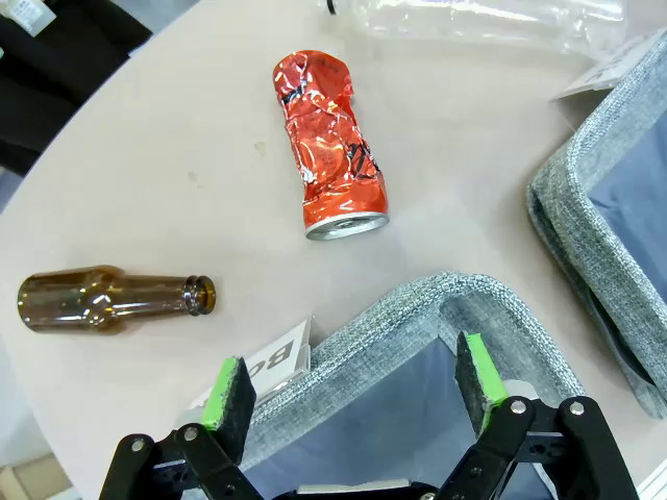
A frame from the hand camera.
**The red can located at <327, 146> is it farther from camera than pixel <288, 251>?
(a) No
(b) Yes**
(a) No

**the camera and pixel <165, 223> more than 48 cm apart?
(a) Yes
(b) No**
(b) No

